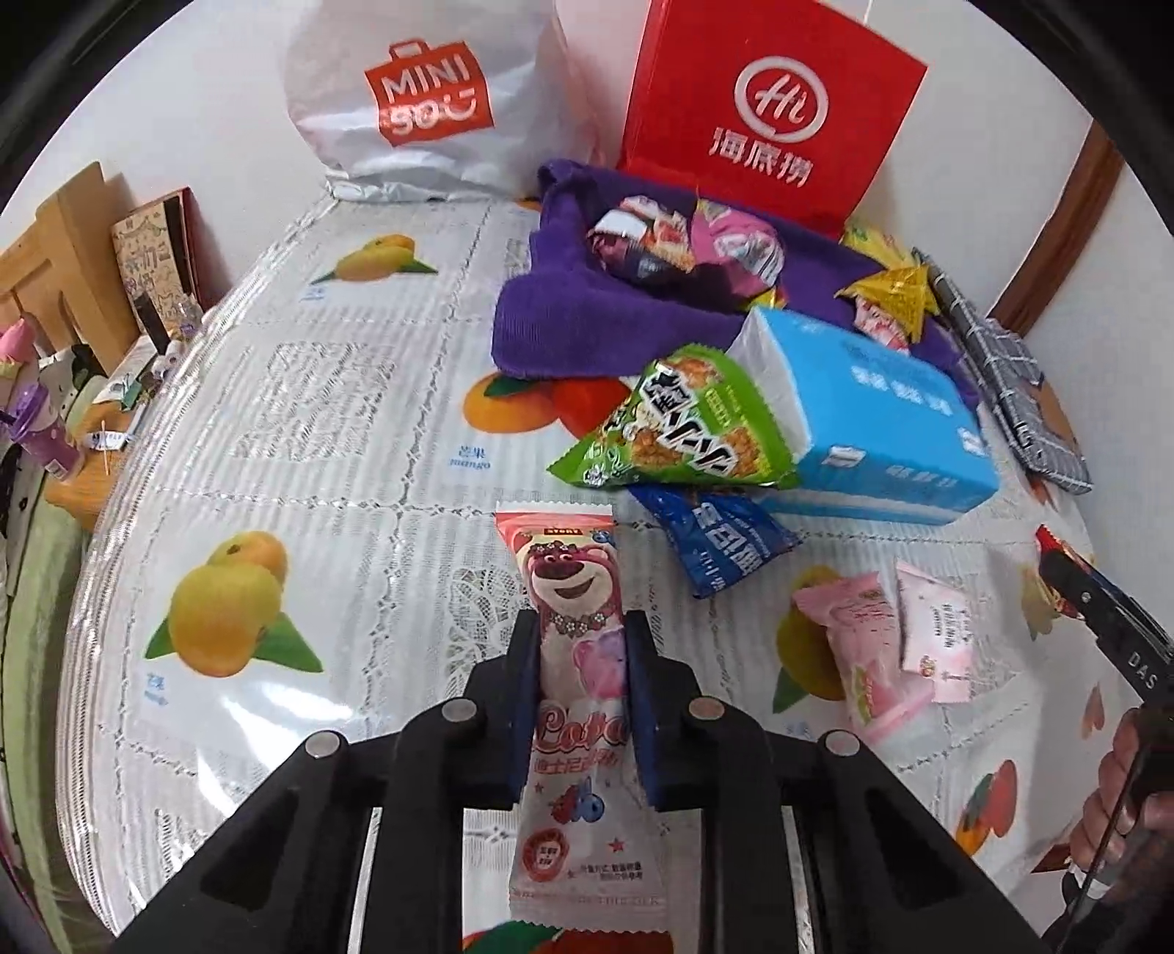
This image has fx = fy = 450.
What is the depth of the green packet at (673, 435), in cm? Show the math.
Actual size ≈ 4.8 cm
Edges: (673, 484), (674, 353)
Apparent size = √((674 − 673)² + (484 − 353)²) = 131 px
Distance = focal length × actual size ÷ apparent size = 450 × 4.8 ÷ 131 = 16.5 cm
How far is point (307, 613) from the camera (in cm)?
13.8
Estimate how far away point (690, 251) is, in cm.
20.9
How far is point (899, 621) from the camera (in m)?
0.18
